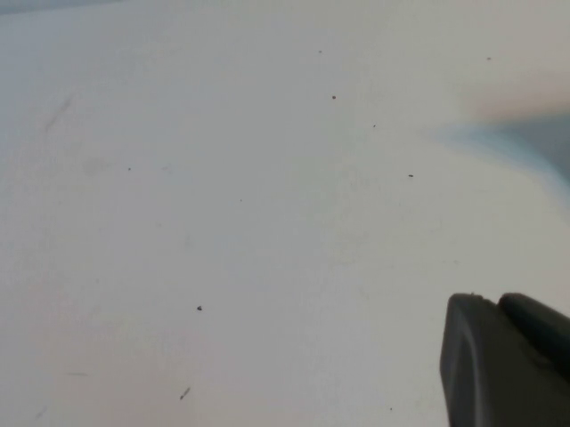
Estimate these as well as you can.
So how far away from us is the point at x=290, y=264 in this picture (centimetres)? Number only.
29.5
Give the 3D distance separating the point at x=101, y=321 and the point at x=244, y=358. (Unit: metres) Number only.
0.084
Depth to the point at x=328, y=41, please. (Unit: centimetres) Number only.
43.7
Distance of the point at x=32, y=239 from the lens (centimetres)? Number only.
33.3
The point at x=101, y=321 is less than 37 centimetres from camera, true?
yes
